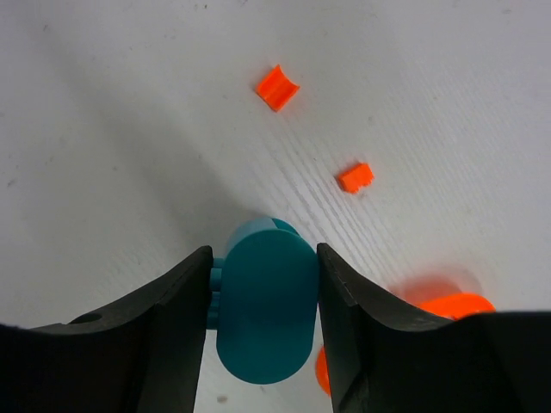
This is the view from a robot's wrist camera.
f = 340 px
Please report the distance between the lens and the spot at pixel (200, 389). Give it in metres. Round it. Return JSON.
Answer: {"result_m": 0.18}
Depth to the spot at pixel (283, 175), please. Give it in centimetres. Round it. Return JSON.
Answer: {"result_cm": 18}
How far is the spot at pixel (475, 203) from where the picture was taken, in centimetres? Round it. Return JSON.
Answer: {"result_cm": 20}
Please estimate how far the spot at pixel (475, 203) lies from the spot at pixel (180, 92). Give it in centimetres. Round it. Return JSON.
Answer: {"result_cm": 18}
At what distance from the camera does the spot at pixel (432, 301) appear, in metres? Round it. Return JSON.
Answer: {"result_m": 0.18}
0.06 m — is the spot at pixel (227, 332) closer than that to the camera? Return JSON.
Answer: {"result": false}
